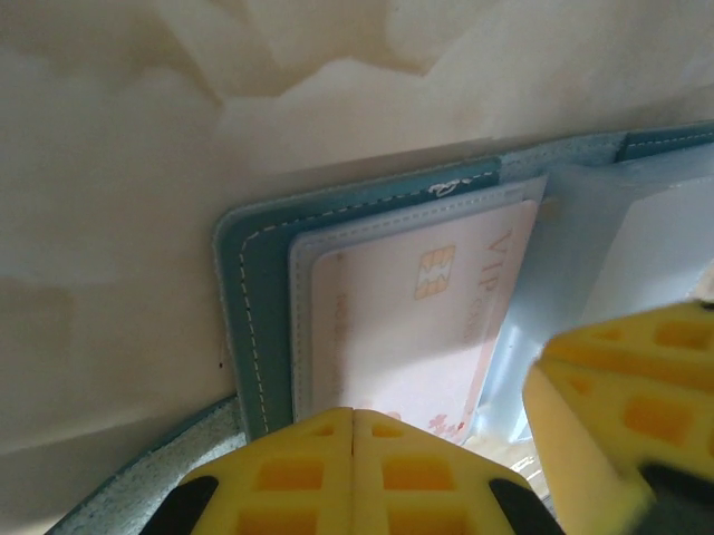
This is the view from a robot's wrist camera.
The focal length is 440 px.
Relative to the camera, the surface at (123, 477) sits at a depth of 82 millimeters.
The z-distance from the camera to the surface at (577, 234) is 98 millimeters.
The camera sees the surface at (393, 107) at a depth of 73 millimeters.
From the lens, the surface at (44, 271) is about 58 millimeters away.
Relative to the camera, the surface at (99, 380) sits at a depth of 71 millimeters.
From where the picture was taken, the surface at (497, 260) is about 97 millimeters away.
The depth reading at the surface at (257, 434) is 90 millimeters.
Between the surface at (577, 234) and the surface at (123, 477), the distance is 106 millimeters.
